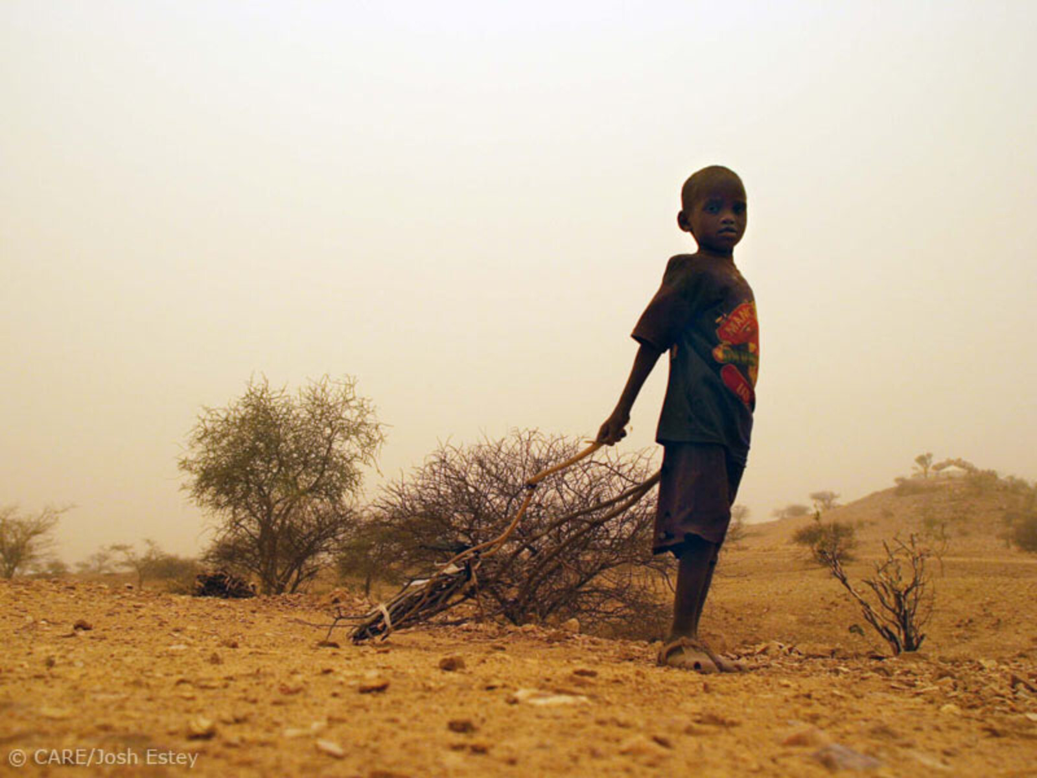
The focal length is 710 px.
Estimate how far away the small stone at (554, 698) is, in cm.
220.1
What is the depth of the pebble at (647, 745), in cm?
174.9
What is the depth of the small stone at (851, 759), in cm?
181.0
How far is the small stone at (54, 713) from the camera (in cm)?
180.2
